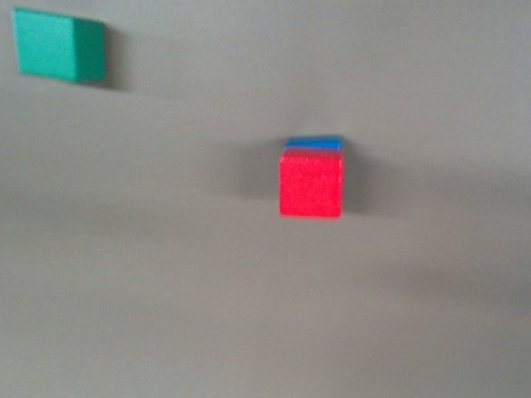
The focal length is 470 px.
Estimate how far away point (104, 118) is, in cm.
44.7
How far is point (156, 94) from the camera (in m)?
0.44
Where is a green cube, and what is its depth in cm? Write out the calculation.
Location: (58, 46)
Opposite edges: (53, 77), (63, 15)
Apparent size = √((63 − 53)² + (77 − 15)²) = 63 px
Physical size ≈ 4.9 cm
Depth = focal length × physical size ÷ apparent size = 470 × 4.9 ÷ 63 = 36.6 cm
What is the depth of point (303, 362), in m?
0.54
